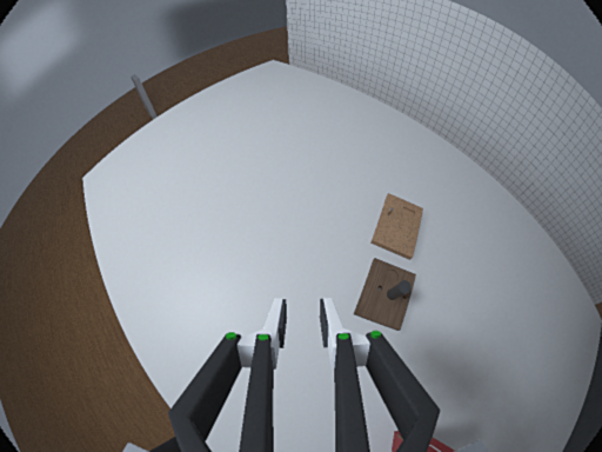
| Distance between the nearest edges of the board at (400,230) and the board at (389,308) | 2.8 cm |
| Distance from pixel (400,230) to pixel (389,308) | 15.8 cm |
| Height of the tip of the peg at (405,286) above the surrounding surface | 5.6 cm |
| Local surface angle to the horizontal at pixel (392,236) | 1° |
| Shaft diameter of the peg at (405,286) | 2.1 cm |
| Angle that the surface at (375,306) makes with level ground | 0° |
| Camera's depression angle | 62° |
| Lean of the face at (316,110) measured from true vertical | 90° |
